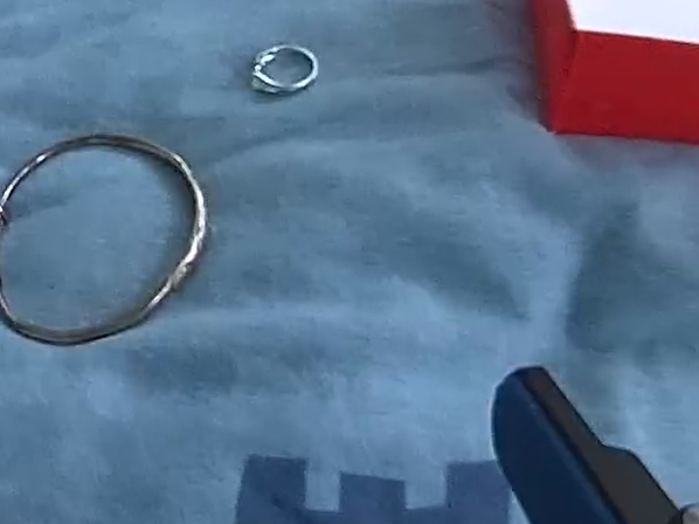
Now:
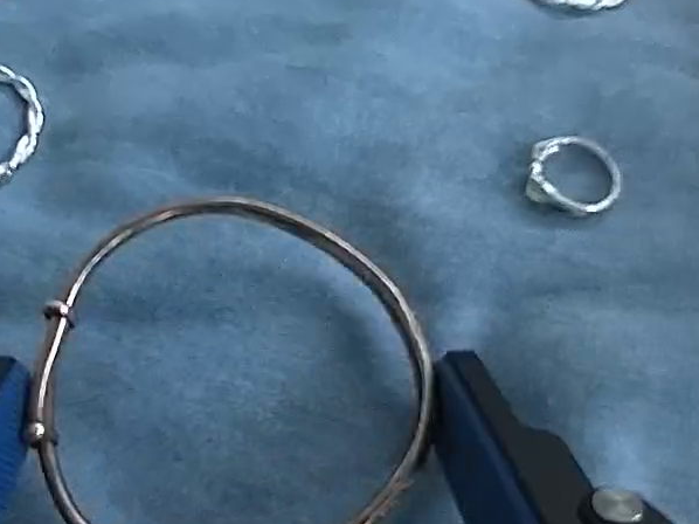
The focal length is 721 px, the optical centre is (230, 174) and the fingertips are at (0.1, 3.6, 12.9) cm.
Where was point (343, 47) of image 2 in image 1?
[129, 23]
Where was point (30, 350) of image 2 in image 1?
out of view
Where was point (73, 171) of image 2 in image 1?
out of view
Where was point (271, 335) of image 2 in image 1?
[103, 203]
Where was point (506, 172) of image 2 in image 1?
[239, 77]
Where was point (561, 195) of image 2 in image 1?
[276, 82]
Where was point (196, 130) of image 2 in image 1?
[39, 95]
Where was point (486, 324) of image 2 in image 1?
[229, 167]
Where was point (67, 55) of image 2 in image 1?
out of view
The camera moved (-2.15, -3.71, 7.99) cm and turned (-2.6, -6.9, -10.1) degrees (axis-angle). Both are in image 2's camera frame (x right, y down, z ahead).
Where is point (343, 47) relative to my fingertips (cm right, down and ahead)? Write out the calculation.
Same point in image 1: (129, 23)
Lens distortion: small
Without the rotation = (129, 23) rotated by (2.6, 6.9, 10.1) degrees = (246, -18)
Disparity in x = 246 - 343 = -97 px
Pixels from centre = 246 - 230 = 16 px
Depth = (focal length * move right - pixels from centre * move ahead) / disparity = (721 * (-2.15) - 16 * 7.99) / (-97) = (-1550.15 - 127.84) / (-97) = -1677.99 / (-97) = 17.3 cm
Right of the camera = (x - centre x) * depth / focal length = (343 - 230) * 17.3 / 721 = 2.7 cm
Down from the camera = (y - centre y) * depth / focal length = (47 - 174) * 17.3 / 721 = -3.0 cm
From the fingertips = (right, down, depth) - fingertips = (2.7, -3.0, 17.3) - (0.1, 3.6, 12.9) = (2.6, -6.6, 4.4) cm
Between the fingers? no
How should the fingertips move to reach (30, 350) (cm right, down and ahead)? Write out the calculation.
Same point in image 1: out of view, so can't triangulate
Depth by eye ≈ 13.7 cm
Right of the camera ≈ -4.0 cm
Down from the camera ≈ 3.5 cm
From the fingertips = (right, down, depth) - fingertips = (-4.0, 3.5, 13.7) - (0.1, 3.6, 12.9) = (-4.1, -0.1, 0.8) cm
Between the fingers? maybe
